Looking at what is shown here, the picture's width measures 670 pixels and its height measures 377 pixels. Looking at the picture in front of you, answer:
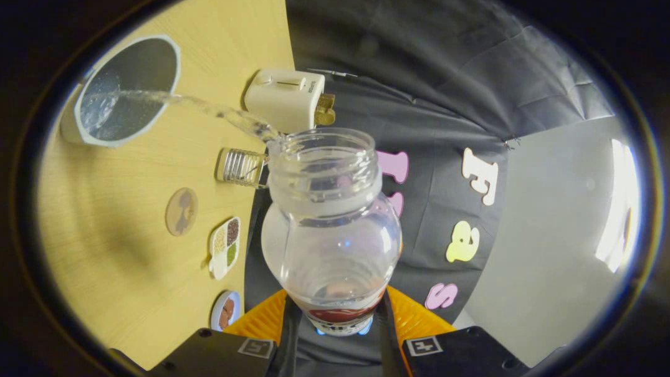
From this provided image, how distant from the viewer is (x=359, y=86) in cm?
89.8

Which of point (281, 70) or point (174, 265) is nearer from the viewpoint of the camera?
point (174, 265)

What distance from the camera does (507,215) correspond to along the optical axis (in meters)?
0.959

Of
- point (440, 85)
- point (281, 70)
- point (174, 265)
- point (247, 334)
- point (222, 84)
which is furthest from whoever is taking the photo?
point (440, 85)

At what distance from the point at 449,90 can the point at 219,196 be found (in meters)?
1.070

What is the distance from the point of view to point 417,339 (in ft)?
0.193

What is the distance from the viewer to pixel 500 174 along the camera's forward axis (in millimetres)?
967

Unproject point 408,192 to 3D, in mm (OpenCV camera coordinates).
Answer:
(326, 14, 872)

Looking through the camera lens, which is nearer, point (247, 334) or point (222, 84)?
point (247, 334)

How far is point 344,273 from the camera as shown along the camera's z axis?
0.072m

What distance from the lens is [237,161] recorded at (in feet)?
1.229

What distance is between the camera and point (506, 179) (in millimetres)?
970

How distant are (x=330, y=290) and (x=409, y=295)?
982 mm

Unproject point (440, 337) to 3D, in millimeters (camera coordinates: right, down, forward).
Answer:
(46, 72, 56)

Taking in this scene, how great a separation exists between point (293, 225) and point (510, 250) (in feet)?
5.048

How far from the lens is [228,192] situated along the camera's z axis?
16.90 inches

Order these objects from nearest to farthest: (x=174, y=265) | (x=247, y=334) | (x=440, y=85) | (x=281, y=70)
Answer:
(x=247, y=334), (x=174, y=265), (x=281, y=70), (x=440, y=85)

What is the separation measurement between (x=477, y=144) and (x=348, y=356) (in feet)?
4.933

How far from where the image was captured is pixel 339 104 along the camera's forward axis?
88.3 cm

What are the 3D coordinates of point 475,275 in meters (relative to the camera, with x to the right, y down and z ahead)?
(0.821, 0.559, 0.882)

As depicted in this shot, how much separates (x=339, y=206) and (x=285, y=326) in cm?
7.8

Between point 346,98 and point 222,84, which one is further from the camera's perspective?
point 346,98

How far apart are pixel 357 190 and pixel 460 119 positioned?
4.006ft
